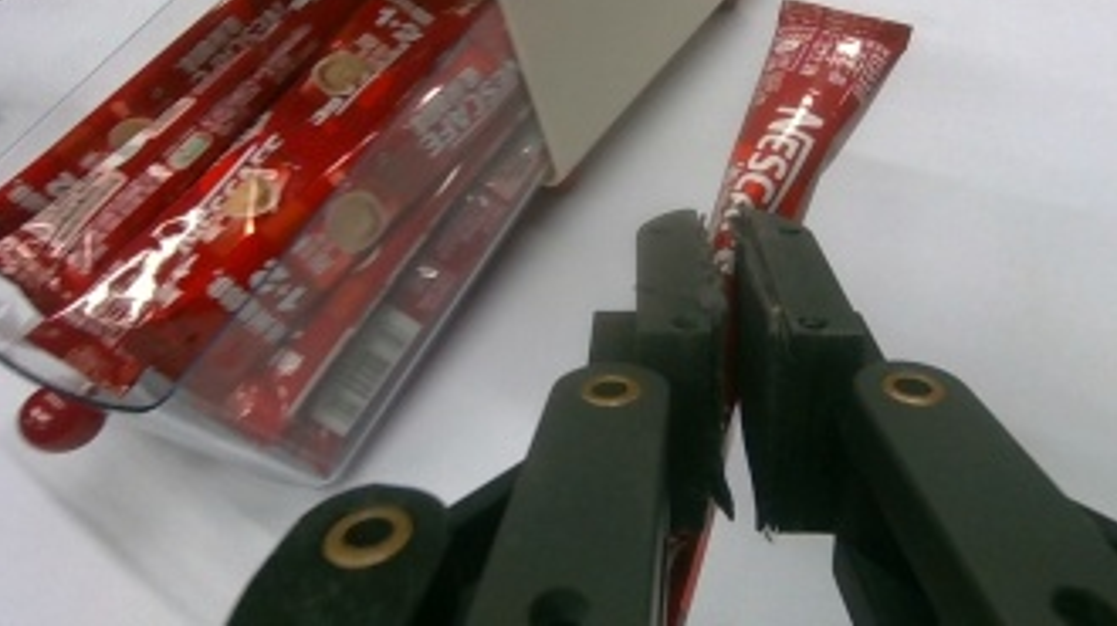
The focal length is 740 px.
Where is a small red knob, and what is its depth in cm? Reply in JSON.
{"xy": [59, 421], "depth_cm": 17.6}
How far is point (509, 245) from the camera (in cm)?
24.2
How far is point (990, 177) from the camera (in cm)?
23.0
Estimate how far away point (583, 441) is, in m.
0.06
